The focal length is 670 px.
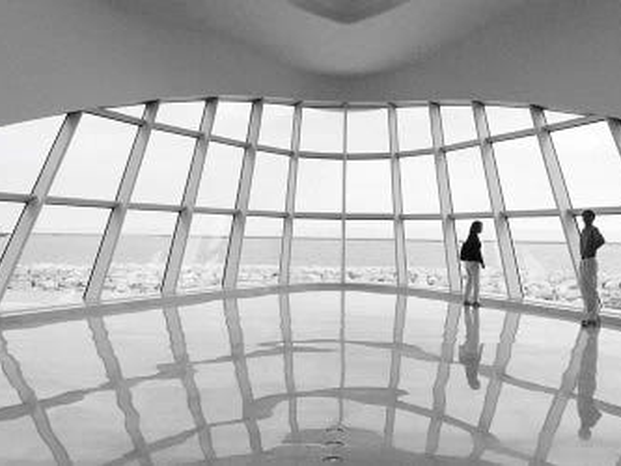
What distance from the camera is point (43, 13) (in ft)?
29.3

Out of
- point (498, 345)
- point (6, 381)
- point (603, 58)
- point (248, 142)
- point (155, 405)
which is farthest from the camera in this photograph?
point (248, 142)

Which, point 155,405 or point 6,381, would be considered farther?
point 6,381

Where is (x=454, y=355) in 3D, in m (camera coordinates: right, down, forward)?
(1.45, 1.23, 6.77)

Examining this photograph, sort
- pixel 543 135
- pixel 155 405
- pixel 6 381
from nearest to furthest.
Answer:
pixel 155 405 → pixel 6 381 → pixel 543 135

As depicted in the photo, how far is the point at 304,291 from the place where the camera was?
14932 mm

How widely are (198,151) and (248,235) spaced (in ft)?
8.27

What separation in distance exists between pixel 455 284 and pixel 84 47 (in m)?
8.94

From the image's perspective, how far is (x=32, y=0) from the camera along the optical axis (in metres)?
8.76

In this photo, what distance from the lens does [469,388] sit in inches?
202

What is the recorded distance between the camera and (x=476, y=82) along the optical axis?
11.9 meters

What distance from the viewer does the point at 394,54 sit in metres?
12.6

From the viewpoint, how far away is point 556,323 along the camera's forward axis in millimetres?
9883

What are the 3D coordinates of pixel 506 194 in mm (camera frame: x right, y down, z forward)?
(3910, -761, 13380)

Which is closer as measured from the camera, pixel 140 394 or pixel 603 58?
pixel 140 394

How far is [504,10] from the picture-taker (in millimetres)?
10773

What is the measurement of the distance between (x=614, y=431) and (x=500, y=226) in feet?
31.9

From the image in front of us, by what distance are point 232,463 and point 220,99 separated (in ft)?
35.2

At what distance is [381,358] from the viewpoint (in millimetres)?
6445

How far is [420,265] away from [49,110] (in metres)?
9.16

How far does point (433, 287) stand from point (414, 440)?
11.9 metres

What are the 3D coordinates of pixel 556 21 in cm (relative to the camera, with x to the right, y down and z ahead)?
(375, -322, 1020)

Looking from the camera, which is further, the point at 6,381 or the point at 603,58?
the point at 603,58
